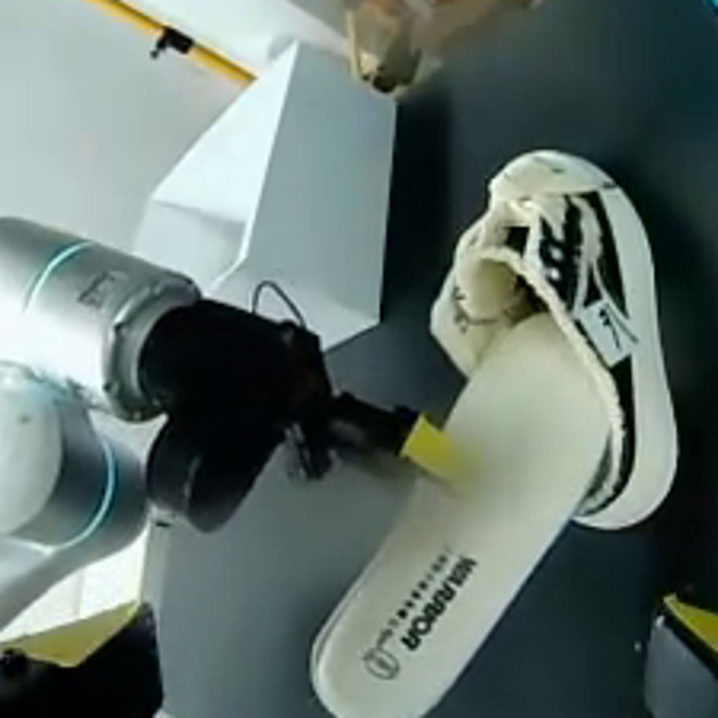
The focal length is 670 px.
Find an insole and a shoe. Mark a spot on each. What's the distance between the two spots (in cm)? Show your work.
Insole: at (528, 426), depth ≈ 33.1 cm
Shoe: at (556, 244), depth ≈ 35.7 cm
Difference in the image plane ≈ 9.9 cm
Depth difference = 35.7 - 33.1 = 2.6 cm
Distance = sqrt(difference in the image plane^2 + depth difference^2) = sqrt(9.9^2 + 2.6^2) = 10.2 cm
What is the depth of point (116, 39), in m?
1.83
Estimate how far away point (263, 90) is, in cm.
69.3
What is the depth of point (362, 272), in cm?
60.5
